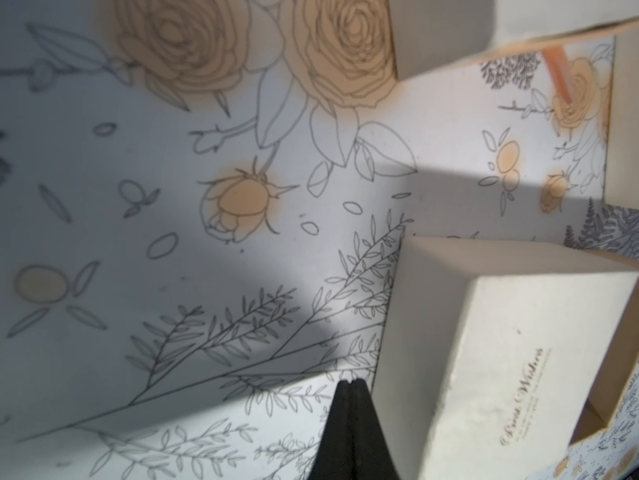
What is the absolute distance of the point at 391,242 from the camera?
9.8cm

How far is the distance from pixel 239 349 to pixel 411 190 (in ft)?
0.25

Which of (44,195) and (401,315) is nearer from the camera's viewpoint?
(44,195)

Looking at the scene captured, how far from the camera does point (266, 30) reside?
0.226 ft

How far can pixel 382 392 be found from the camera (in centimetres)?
10.6

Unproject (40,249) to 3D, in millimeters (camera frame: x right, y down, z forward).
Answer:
(-63, 2, 69)

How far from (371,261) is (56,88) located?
0.09 m

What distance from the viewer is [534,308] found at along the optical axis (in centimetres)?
7.8

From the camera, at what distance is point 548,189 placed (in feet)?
0.38

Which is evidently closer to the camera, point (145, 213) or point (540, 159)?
point (145, 213)

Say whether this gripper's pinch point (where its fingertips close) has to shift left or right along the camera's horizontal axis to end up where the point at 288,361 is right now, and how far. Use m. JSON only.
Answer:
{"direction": "left", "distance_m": 0.021}

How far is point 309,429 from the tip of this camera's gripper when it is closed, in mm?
30

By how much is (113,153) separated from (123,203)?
0.035 ft

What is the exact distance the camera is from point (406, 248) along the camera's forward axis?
0.10 meters

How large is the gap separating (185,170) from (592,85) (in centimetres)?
16.6

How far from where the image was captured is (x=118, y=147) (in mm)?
67

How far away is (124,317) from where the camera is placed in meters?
0.08

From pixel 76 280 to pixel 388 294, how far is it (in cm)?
9.3

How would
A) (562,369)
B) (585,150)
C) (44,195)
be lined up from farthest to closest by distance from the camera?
(585,150)
(562,369)
(44,195)

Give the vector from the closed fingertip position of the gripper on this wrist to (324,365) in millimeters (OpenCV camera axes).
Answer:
(-8, -5, 8)

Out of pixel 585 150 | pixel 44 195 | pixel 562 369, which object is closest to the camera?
pixel 44 195

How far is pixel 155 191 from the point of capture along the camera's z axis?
7.2cm

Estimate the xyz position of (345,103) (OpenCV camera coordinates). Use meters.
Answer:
(0.008, -0.038, 0.079)

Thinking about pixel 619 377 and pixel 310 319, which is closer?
pixel 310 319

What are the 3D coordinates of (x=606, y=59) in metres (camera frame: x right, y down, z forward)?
(0.127, -0.075, 0.106)

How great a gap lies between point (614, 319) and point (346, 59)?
13.4 centimetres

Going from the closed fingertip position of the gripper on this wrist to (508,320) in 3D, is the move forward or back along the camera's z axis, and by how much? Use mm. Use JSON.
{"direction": "back", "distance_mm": 19}
